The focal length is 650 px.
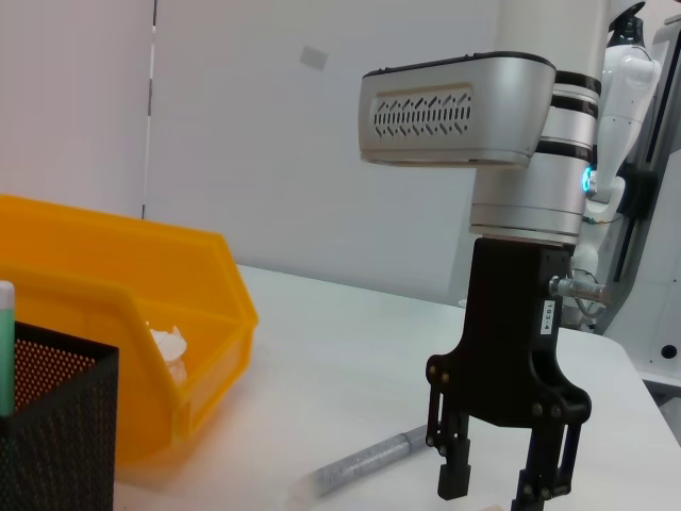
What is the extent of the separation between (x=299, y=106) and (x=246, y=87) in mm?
69

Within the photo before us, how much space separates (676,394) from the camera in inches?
75.98

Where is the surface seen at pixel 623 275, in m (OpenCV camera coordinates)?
(0.868, 0.052, 1.957)

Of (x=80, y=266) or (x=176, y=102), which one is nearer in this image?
(x=80, y=266)

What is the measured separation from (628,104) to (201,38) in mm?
1346

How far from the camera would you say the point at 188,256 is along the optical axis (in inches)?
18.78

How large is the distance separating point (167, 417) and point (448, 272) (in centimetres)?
49.7

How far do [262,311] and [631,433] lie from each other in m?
0.358

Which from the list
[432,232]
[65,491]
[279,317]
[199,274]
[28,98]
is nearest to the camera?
[65,491]

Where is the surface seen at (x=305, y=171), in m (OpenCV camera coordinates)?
(-0.033, -0.106, 0.797)

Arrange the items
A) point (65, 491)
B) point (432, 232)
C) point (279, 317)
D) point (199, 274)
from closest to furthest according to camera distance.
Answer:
point (65, 491) → point (199, 274) → point (279, 317) → point (432, 232)

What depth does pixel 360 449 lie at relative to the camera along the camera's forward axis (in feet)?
1.472

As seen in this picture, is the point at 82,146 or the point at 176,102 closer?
the point at 82,146

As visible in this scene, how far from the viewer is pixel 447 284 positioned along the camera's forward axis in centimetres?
80.1

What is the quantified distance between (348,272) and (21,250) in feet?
1.345

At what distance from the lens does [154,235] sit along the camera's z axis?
18.88 inches

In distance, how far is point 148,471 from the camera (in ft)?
1.301

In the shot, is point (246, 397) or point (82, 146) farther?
point (82, 146)

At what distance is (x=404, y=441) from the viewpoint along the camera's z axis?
442mm

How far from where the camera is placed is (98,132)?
0.711 m

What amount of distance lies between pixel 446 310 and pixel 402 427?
286mm

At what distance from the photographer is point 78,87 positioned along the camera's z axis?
0.658m

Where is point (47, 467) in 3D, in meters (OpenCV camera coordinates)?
(-0.116, 0.085, 0.265)
